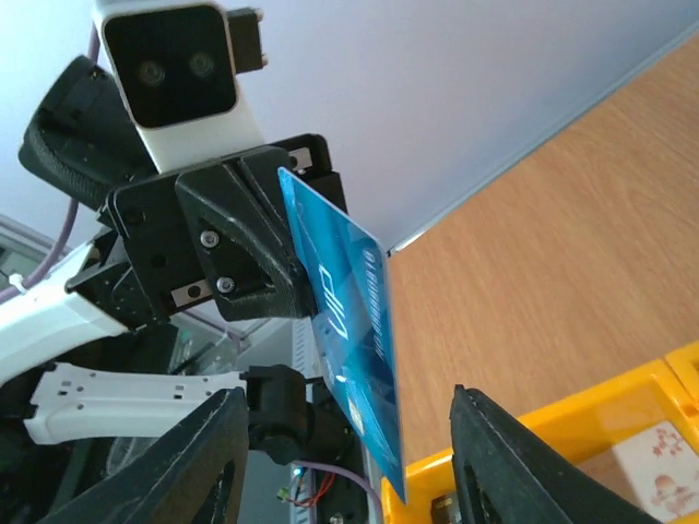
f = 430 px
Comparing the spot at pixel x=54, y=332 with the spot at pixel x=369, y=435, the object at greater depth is the spot at pixel x=54, y=332.
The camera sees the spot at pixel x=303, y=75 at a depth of 541 mm.
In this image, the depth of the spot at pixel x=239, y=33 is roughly 167 mm.
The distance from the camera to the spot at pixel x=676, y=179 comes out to 400 mm.
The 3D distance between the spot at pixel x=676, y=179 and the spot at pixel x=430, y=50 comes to 306 mm.
